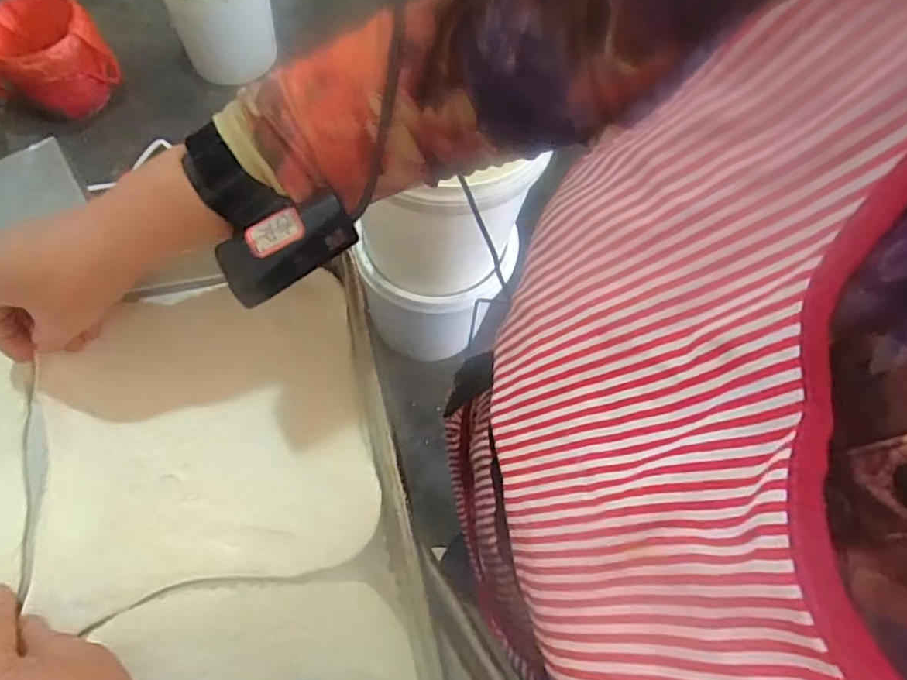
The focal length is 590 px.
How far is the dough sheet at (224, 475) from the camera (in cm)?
36.0
